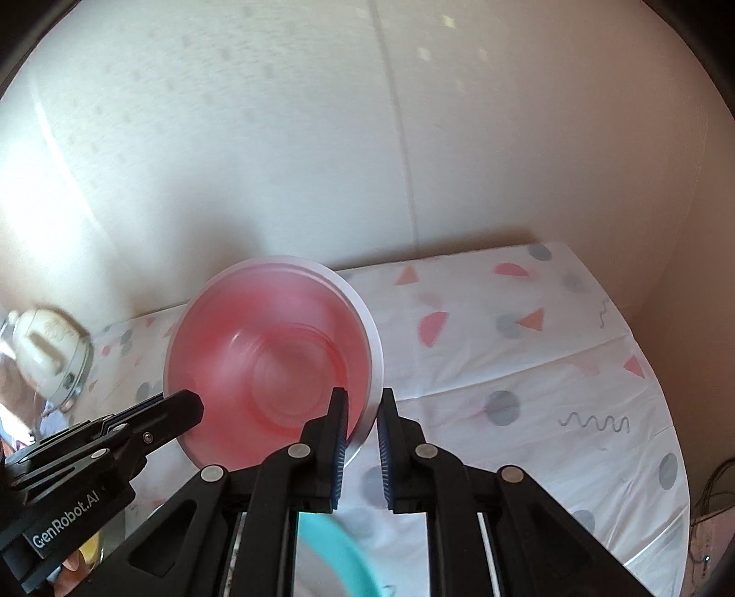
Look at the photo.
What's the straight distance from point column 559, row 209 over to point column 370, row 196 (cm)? 26.0 cm
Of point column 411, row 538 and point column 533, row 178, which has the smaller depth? Point column 411, row 538
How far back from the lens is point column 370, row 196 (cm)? 28.2 cm
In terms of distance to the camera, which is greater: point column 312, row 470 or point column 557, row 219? Point column 557, row 219
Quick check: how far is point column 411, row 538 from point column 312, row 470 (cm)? 12.2 cm
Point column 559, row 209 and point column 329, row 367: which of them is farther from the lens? Point column 559, row 209
